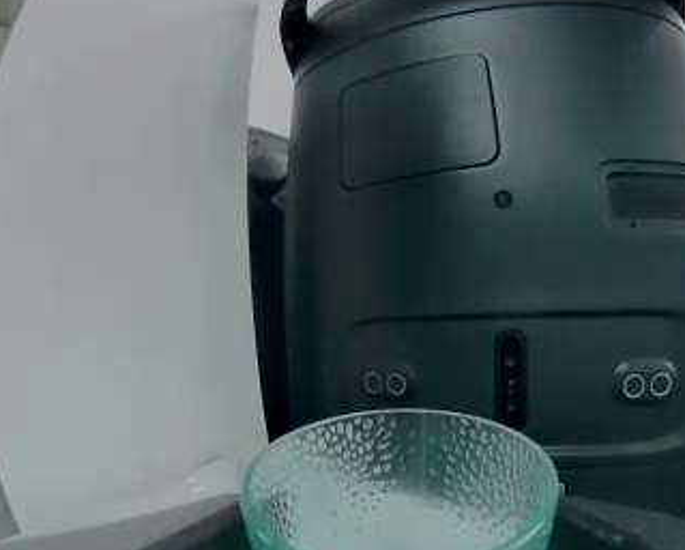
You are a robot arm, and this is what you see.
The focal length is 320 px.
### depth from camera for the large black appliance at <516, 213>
24.4 cm from the camera.

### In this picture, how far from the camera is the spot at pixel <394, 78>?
31.2 cm, roughly.

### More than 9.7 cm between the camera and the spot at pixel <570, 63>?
Yep.

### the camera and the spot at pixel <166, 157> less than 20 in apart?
Yep.

